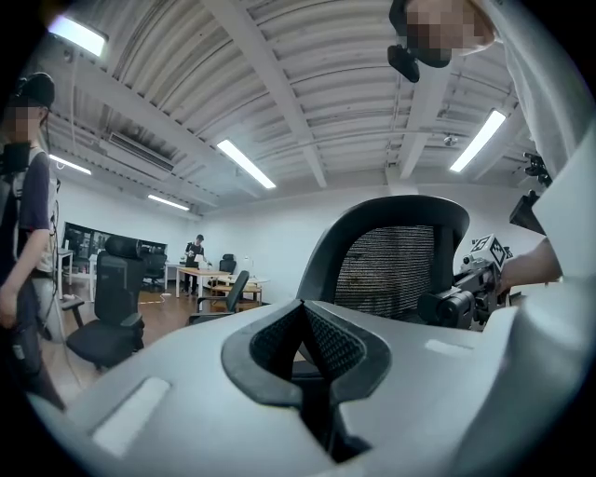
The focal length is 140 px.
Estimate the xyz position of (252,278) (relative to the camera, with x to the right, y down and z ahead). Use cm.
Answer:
(-86.7, 80.4, 243.9)

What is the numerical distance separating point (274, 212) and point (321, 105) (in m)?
2.40

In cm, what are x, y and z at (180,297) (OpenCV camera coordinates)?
(-273.3, 144.6, 246.0)

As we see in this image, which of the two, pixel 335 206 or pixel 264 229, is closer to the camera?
pixel 335 206

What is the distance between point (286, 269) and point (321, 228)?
1.15 metres

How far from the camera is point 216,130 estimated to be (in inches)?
64.88

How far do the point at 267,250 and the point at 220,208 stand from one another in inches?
85.16

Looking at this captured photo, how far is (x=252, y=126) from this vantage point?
5.446 ft

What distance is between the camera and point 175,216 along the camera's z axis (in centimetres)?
353.8

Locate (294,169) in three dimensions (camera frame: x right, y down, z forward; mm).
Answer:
(-110, -1342, 2721)

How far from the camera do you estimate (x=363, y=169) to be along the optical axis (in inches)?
100.73

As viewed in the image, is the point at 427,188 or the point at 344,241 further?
the point at 427,188

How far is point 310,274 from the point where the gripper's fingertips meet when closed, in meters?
0.05

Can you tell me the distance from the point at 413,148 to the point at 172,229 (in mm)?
5976

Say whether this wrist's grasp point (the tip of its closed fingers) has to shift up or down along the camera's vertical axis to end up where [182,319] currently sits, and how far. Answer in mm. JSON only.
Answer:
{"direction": "down", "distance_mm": 1324}

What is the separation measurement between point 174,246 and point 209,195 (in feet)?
6.63

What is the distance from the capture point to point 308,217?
2.98 meters

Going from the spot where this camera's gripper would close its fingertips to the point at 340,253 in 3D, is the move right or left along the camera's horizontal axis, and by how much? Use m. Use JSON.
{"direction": "right", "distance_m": 0.036}

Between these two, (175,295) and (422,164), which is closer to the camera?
(422,164)

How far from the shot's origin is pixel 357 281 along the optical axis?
0.15 meters

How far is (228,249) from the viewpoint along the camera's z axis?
3632mm

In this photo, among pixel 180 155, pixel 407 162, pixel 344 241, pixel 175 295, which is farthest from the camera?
pixel 175 295

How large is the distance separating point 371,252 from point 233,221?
413.3 cm

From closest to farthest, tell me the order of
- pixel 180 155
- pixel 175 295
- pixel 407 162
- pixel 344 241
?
1. pixel 344 241
2. pixel 407 162
3. pixel 180 155
4. pixel 175 295

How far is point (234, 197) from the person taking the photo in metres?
3.74

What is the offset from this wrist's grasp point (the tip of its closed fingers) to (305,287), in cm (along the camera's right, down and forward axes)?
(-0.1, 1.1, 5.3)

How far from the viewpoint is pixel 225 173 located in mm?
2383
